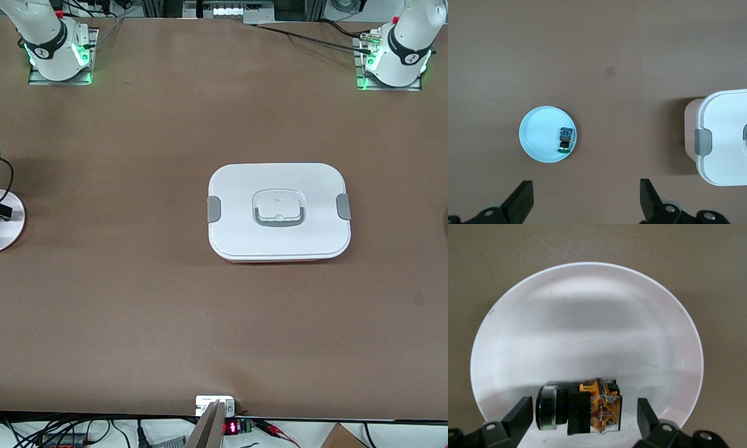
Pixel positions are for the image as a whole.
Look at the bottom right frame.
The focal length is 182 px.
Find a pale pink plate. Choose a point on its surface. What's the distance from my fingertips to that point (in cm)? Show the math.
Where the fingertips would meet: at (587, 402), depth ~ 16.4 cm
Pale pink plate: at (589, 327), depth ~ 14.9 cm
Forward = object depth - fingertip depth = 14.9 - 16.4 = -1.5 cm
Right of the fingertips ~ 0.3 cm
Down from the fingertips ~ -6.8 cm
Total distance = sqrt(forward**2 + right**2 + down**2) = sqrt((-1.5)**2 + 0.3**2 + (-6.8)**2) = 7.0 cm
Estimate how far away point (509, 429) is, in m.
0.113
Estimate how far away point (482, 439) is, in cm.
9.7
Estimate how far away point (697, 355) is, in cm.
14.5
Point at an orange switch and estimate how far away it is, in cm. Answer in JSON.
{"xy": [581, 411], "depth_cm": 14.0}
